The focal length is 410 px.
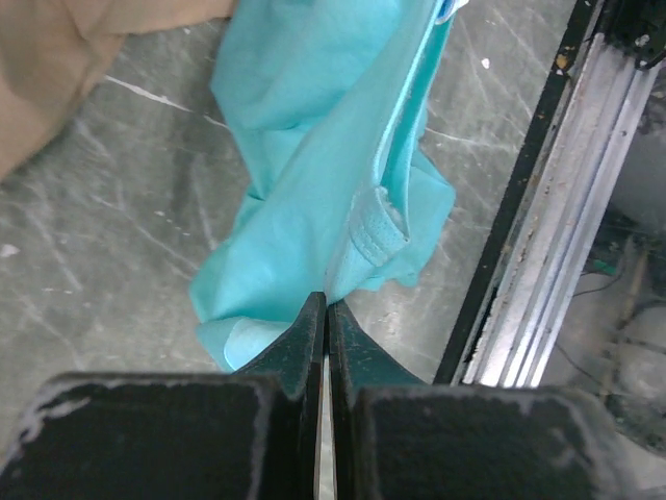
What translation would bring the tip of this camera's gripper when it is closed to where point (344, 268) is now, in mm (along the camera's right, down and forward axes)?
(3, -14, -16)

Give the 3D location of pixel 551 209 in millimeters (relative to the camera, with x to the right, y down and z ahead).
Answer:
(247, -48, 456)

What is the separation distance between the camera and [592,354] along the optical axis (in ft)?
4.248

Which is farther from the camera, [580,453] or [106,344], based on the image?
[106,344]

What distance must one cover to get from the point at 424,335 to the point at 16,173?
0.422 m

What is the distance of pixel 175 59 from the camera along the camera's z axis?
380mm

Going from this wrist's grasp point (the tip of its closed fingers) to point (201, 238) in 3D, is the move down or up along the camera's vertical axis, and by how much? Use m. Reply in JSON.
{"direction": "up", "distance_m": 0.033}

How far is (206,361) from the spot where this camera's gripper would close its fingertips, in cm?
29.3

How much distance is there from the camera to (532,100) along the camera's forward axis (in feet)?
1.455

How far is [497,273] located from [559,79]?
0.233 meters

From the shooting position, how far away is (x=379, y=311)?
42.7 cm

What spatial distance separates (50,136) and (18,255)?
0.368 ft

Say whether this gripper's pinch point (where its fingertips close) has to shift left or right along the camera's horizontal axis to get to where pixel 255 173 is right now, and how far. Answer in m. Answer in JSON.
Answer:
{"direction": "left", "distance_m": 0.071}

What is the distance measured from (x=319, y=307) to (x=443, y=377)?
368mm

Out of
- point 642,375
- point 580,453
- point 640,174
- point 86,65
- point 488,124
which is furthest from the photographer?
point 642,375

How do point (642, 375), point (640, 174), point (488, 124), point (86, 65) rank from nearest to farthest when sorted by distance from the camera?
point (86, 65)
point (488, 124)
point (640, 174)
point (642, 375)

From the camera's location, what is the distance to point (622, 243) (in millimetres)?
956

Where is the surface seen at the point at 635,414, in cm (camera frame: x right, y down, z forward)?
(89.6, 47.6, 119.0)

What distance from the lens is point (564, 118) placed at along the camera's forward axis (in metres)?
0.455

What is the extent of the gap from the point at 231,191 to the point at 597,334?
1335mm

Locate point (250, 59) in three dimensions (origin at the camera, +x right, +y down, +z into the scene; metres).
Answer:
(-0.071, -0.167, 0.352)

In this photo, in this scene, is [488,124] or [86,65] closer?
[86,65]

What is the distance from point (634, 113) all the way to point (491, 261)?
0.788 feet

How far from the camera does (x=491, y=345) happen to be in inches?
17.77

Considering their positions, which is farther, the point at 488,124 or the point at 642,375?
the point at 642,375

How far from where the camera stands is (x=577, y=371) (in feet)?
4.233

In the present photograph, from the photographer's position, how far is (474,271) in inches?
17.39
